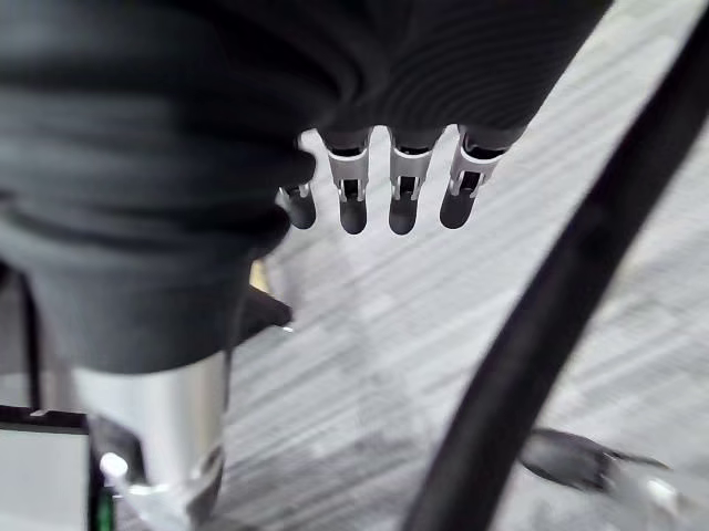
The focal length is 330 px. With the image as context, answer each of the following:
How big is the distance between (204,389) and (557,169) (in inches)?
30.28

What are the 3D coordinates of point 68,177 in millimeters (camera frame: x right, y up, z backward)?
(-40, 14, -47)

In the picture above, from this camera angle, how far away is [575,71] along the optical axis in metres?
0.723

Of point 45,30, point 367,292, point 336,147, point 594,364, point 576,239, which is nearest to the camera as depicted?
point 45,30

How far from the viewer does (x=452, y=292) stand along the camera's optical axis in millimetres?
631

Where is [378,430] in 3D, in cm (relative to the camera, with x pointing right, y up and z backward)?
(5.6, -26.3, -57.7)

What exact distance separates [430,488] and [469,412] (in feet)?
0.050

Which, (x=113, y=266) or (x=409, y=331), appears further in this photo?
(x=409, y=331)

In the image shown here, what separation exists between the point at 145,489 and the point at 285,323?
686 millimetres

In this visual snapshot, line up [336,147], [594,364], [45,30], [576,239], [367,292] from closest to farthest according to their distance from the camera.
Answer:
[45,30] < [576,239] < [336,147] < [594,364] < [367,292]

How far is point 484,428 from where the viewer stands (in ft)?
0.197

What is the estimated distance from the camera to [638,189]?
67mm

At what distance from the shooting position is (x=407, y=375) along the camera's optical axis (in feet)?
1.960

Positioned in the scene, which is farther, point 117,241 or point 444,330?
point 444,330

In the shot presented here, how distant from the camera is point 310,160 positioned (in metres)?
0.066

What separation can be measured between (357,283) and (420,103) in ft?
2.140

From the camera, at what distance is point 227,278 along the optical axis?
2.52 inches

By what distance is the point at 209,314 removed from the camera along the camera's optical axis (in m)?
0.067

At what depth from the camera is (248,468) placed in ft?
2.137

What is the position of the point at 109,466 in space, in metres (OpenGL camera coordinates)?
(-0.056, -0.044, -0.078)

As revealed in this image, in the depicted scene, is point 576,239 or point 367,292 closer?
point 576,239

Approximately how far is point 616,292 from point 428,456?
39.4cm

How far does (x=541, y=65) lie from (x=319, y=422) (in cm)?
64.7
